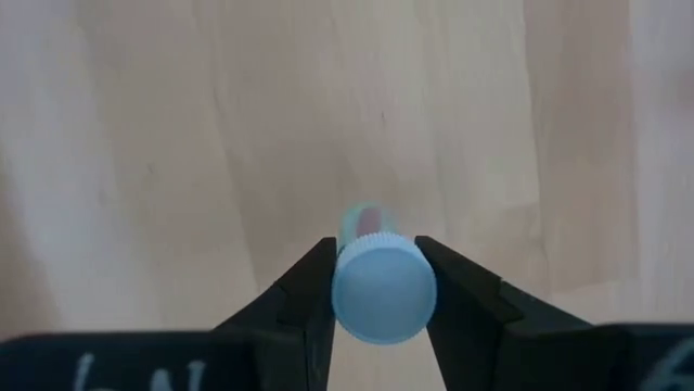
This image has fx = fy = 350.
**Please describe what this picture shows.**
A black two-fingered gripper holds a bottle-like object with a round, pale blue-white cap above a light wood-grain surface.

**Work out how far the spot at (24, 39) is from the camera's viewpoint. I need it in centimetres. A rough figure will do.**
15

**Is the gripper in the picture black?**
Yes, it is.

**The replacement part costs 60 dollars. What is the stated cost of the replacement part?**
60 dollars

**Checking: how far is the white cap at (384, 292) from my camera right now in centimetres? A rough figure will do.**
8

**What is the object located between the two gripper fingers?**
It is a bottle-like object with a round, pale cap that has a ridged edge.

